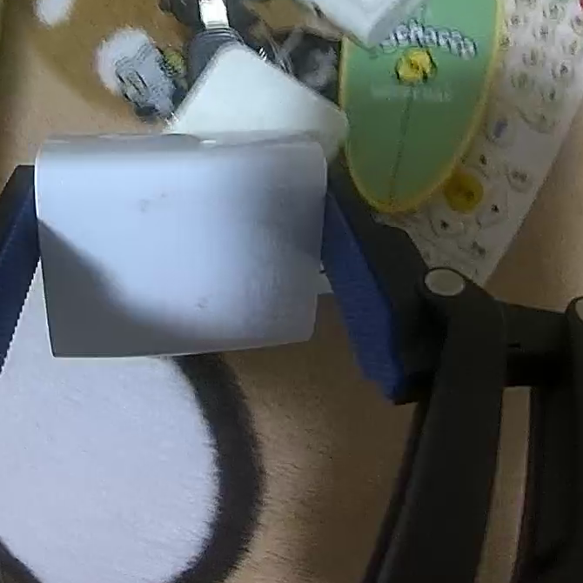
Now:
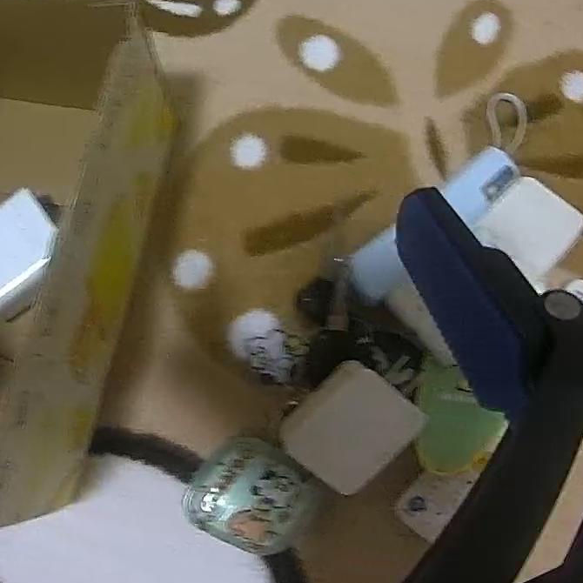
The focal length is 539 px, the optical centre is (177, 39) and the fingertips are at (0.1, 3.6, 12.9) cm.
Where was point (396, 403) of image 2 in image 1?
[290, 93]
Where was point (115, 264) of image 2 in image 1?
out of view
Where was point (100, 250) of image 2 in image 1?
out of view
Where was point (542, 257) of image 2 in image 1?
out of view
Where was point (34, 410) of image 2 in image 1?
out of view
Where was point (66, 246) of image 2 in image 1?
out of view
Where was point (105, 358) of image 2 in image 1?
out of view
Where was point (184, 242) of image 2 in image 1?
out of view
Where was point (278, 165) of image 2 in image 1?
out of view
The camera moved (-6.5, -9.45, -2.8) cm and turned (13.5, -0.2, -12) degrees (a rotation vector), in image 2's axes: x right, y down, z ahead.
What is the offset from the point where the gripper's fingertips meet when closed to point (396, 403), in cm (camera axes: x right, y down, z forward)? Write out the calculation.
In image 1: (290, 93)
Lens distortion: too large to triangulate
Depth by eye ≈ 17.2 cm
Right of the camera ≈ 9.1 cm
Down from the camera ≈ 15.1 cm
Offset = (right, down, depth) - fingertips = (9.1, 15.1, 17.2) - (0.1, 3.6, 12.9) = (9.0, 11.5, 4.3) cm
Would the fingertips close on that exact spot? no
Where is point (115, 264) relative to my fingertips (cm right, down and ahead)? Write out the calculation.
In image 1: out of view, so can't triangulate
Depth by eye ≈ 23.0 cm
Right of the camera ≈ -2.9 cm
Down from the camera ≈ 10.3 cm
Offset = (right, down, depth) - fingertips = (-2.9, 10.3, 23.0) - (0.1, 3.6, 12.9) = (-3.0, 6.7, 10.1) cm
Would the fingertips close on that exact spot? no
